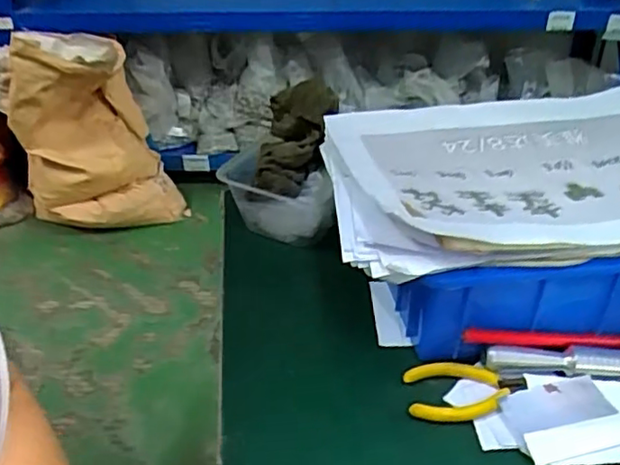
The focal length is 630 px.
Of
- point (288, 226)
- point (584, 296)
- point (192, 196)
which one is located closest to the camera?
point (584, 296)

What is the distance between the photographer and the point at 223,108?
220.8cm

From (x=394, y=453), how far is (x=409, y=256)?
124 millimetres

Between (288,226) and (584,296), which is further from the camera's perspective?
(288,226)

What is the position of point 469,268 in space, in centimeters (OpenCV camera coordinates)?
(10.1, 2.2, 39.3)

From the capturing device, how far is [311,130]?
61.3 centimetres

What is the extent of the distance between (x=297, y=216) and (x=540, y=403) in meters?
0.25

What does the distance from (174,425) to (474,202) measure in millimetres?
1043

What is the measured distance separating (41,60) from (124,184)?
0.41 m

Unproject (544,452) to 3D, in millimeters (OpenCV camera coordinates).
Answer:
(143, 134, 377)

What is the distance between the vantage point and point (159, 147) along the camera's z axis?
2.15 meters

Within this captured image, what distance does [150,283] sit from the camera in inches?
67.75

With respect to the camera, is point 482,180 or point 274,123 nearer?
point 482,180

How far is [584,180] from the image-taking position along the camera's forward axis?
46.5cm

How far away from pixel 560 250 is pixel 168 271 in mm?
1480

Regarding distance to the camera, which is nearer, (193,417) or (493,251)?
(493,251)

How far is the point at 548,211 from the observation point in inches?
16.80

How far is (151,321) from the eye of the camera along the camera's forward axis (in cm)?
159.0

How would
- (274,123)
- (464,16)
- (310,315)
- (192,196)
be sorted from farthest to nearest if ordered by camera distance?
1. (192,196)
2. (464,16)
3. (274,123)
4. (310,315)

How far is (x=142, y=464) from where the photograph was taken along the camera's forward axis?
4.102ft

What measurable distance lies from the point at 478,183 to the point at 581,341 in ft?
0.44

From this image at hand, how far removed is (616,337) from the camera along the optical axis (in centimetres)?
45.7

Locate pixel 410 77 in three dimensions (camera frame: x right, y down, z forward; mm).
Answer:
(304, -467, 1896)
